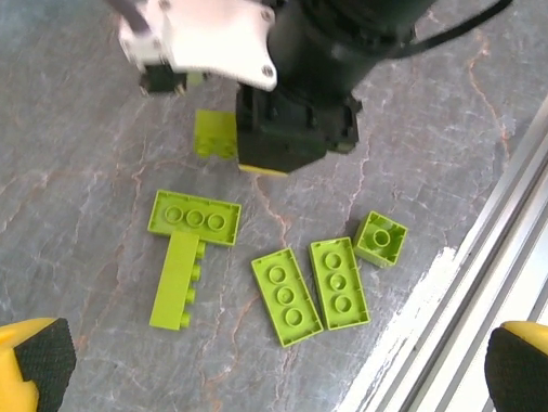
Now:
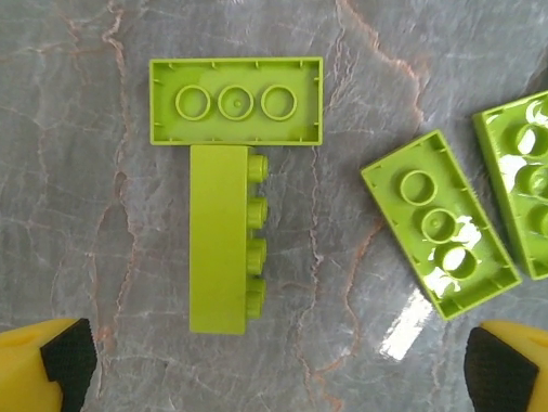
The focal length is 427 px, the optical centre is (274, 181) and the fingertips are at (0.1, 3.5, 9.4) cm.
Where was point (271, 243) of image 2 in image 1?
[197, 297]
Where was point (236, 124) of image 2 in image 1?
[193, 228]
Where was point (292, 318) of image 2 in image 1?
[200, 344]
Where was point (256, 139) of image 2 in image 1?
[202, 237]
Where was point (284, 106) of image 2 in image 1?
[218, 224]
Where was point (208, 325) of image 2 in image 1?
[160, 323]
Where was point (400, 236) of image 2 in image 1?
[266, 299]
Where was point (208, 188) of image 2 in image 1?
[177, 251]
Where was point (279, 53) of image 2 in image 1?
[221, 200]
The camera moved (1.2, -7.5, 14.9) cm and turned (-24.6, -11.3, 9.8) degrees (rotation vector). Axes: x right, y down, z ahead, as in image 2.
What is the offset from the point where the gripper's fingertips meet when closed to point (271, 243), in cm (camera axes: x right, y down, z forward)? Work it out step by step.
Same point in image 1: (197, 297)
Lens distortion: small
With the camera's turn undone = (197, 297) rotated by (24.6, 11.3, -9.8) degrees = (288, 114)
Parallax in y = 114 - 243 = -129 px
Pixels from centre = 114 - 181 = -67 px
Depth = (focal length * move down - pixels from centre * move ahead) / parallax = (427 * (-7.5) - (-67) * 14.9) / (-129) = (-3202.5 - (-998.3)) / (-129) = -2204.2 / (-129) = 17.1 cm
Right of the camera = (x - centre x) * depth / focal length = (271 - 274) * 17.1 / 427 = -0.1 cm
Down from the camera = (y - centre y) * depth / focal length = (243 - 181) * 17.1 / 427 = 2.5 cm
Offset = (right, down, depth) - fingertips = (-0.1, 2.5, 17.1) - (0.1, 3.5, 9.4) = (-0.2, -1.0, 7.7) cm
Between the fingers? no
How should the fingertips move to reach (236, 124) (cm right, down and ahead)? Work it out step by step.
Same point in image 1: (193, 228)
Lens distortion: small
With the camera's turn undone = (193, 228) rotated by (24.6, 11.3, -9.8) degrees = (271, 47)
Parallax in y = 47 - 124 = -77 px
Pixels from centre = 47 - 181 = -134 px
Depth = (focal length * move down - pixels from centre * move ahead) / parallax = (427 * (-7.5) - (-134) * 14.9) / (-77) = (-3202.5 - (-1996.6)) / (-77) = -1205.9 / (-77) = 15.7 cm
Right of the camera = (x - centre x) * depth / focal length = (236 - 274) * 15.7 / 427 = -1.4 cm
Down from the camera = (y - centre y) * depth / focal length = (124 - 181) * 15.7 / 427 = -2.1 cm
Offset = (right, down, depth) - fingertips = (-1.4, -2.1, 15.7) - (0.1, 3.5, 9.4) = (-1.5, -5.6, 6.3) cm
Between the fingers? no
